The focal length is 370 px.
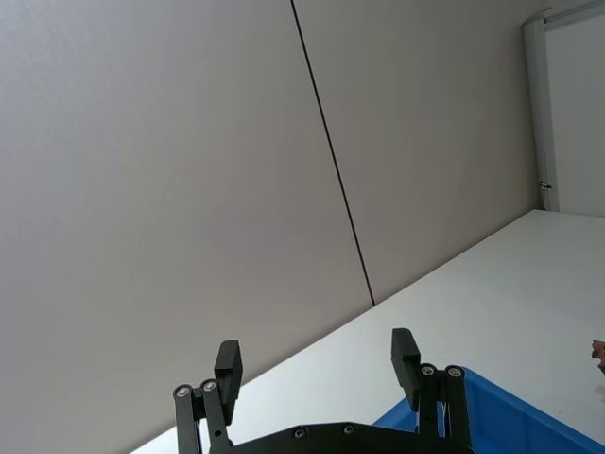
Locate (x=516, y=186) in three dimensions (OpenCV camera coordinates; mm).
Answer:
(414, -68, 720)

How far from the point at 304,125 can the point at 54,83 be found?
28.8 centimetres

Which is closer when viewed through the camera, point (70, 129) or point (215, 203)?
point (70, 129)

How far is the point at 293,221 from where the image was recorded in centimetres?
52.2

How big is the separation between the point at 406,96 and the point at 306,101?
0.17m

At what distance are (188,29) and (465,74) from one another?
1.466 feet

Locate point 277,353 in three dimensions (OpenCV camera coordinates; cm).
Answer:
(-3.9, 19.1, 54.0)

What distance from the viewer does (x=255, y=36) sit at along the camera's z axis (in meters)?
0.46

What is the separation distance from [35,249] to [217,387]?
1.106 ft

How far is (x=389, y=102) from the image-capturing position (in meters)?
0.56

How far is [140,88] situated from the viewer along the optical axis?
0.41 m

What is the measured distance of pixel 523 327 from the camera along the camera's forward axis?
1.523ft

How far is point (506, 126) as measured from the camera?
68.0 cm

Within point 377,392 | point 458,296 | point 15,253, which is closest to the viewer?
point 15,253

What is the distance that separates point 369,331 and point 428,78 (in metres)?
0.40

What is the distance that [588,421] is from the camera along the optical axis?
1.106 feet

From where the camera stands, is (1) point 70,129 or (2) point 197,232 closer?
(1) point 70,129

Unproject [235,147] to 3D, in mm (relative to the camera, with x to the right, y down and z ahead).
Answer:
(-86, -94, 470)

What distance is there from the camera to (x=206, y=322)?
486 millimetres

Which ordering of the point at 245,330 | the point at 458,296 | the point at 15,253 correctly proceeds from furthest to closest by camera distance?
the point at 458,296
the point at 245,330
the point at 15,253

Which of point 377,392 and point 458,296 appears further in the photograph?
point 458,296

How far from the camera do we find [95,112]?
39.6 cm

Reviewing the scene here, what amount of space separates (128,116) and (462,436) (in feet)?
1.38
